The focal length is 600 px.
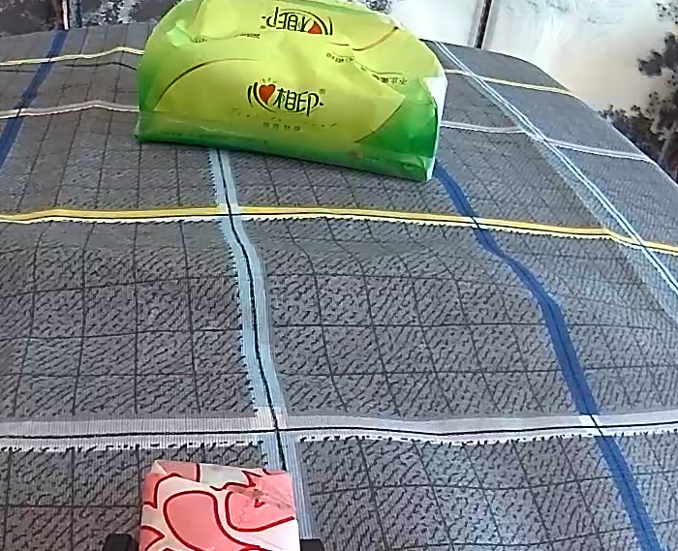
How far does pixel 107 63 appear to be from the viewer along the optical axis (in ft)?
1.16

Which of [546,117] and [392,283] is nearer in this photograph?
[392,283]

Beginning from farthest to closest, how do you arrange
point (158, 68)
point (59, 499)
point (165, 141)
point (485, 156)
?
1. point (485, 156)
2. point (165, 141)
3. point (158, 68)
4. point (59, 499)

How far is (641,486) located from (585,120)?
1.104ft

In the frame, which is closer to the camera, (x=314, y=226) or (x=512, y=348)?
(x=512, y=348)

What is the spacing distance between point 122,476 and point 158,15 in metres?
0.57

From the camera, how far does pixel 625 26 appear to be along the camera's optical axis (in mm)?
754

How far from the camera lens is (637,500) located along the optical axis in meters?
0.15

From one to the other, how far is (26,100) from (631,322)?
32.3 cm

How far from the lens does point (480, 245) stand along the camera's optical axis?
242 mm

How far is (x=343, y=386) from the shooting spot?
0.547ft

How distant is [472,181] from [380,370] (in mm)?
147

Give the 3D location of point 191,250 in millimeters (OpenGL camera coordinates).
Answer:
(-51, 9, -204)

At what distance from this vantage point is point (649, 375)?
0.20 meters

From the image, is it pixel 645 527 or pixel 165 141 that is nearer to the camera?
pixel 645 527

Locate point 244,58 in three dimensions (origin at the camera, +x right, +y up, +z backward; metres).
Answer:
(-0.036, 0.095, -0.245)

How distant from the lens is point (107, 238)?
0.20 meters

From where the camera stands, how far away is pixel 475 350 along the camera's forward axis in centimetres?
18.9

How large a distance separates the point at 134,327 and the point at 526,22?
73.3 cm

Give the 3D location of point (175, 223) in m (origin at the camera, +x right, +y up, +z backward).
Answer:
(-0.059, 0.020, -0.216)

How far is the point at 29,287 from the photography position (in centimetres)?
17.5

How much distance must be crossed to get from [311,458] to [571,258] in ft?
0.54

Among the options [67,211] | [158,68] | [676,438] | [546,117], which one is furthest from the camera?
[546,117]
